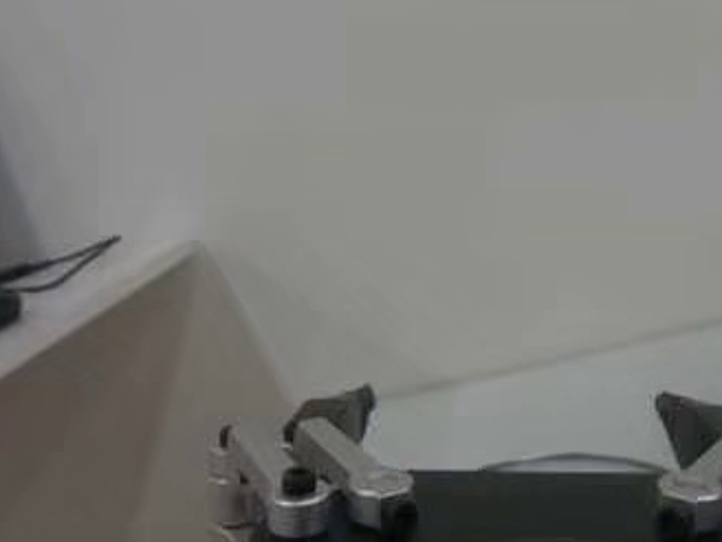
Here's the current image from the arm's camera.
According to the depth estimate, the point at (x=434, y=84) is 63 cm from the camera.
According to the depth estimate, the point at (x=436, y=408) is 67 cm from the camera.
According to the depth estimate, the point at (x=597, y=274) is 65 cm from the camera.
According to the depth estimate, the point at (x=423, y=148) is 65 cm from the camera.
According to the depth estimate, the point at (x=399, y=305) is 70 cm from the camera.
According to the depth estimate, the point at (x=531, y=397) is 63 cm from the camera.
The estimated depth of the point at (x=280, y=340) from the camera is 73 cm.
